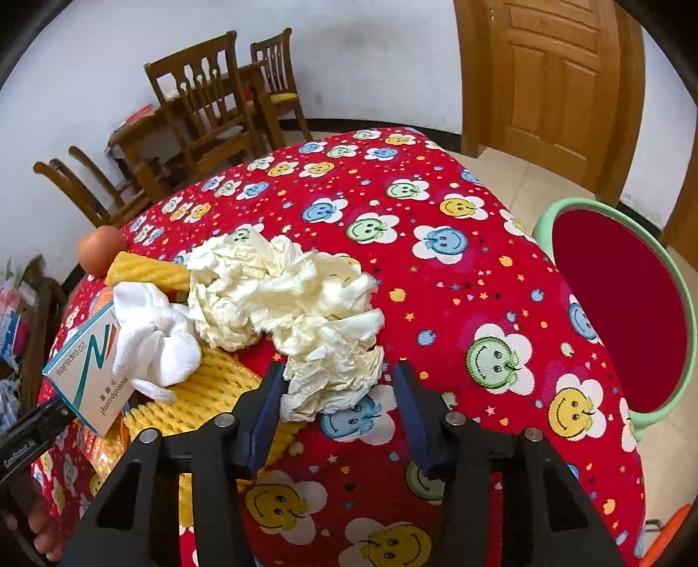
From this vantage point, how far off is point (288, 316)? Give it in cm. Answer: The depth is 11.7cm.
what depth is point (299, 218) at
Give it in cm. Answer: That's 21.3cm.
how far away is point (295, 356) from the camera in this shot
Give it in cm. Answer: Approximately 10.1cm.
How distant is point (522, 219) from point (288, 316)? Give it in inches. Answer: Roughly 47.5in in a straight line.
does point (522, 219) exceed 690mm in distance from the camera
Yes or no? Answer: yes
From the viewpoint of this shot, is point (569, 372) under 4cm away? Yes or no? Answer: no
